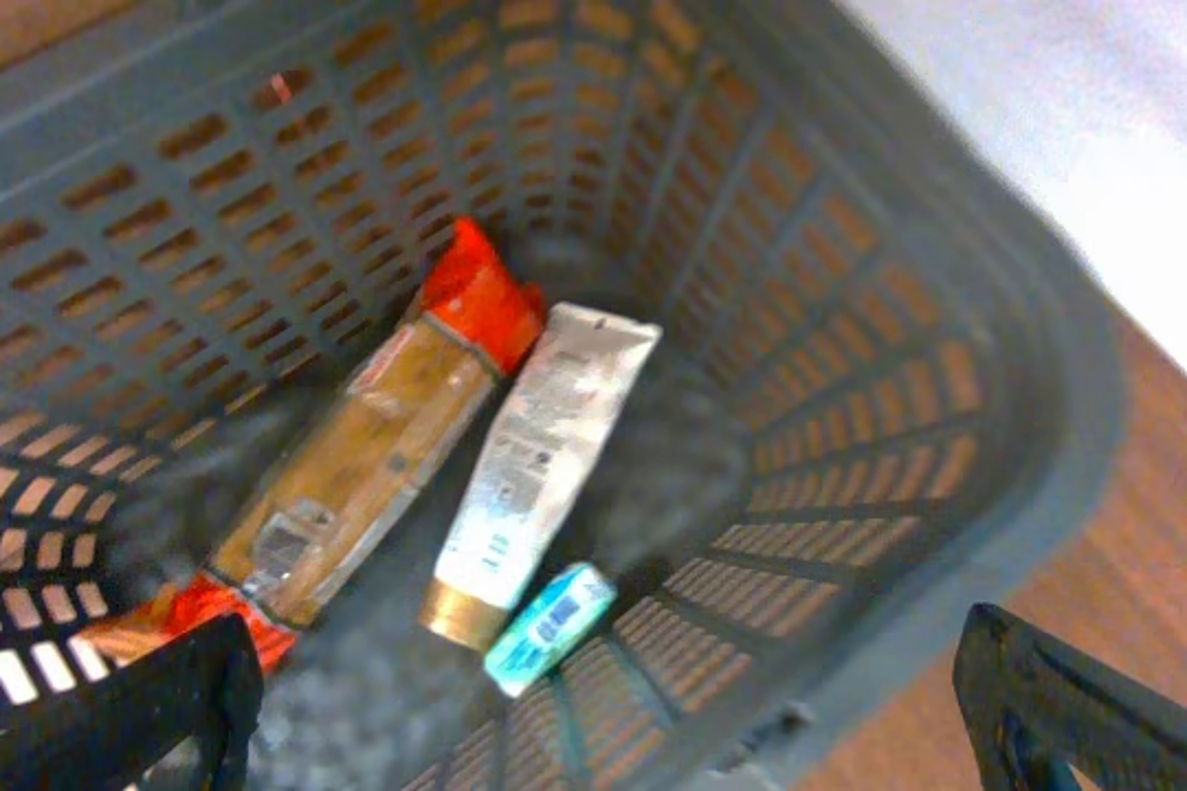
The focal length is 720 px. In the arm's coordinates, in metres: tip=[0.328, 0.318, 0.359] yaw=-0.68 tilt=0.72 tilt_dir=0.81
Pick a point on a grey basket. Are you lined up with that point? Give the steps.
Grey basket: at (941, 376)
Going straight down, the gripper lands at: (574, 606)
Gap right in the image: about 0.127 m
Gap up in the image: about 0.083 m
Image right, in the arm's axes = (cos(yaw), sin(yaw)) = (cos(-0.68), sin(-0.68)) = (0.778, -0.629)
Image up, in the arm's axes = (-sin(yaw), cos(yaw)) = (0.629, 0.778)
Move = gap right * image right + gap up * image up = 0.127 * (0.778, -0.629) + 0.083 * (0.629, 0.778) = (0.151, -0.015) m
Goal = tip + move = (0.328, 0.318) + (0.151, -0.015) = (0.479, 0.303) m
Length of the move = sqrt(0.151^2 + (-0.015)^2) = 0.152 m
Lined up (within 0.02 m)? 0.152 >= 0.02, so no
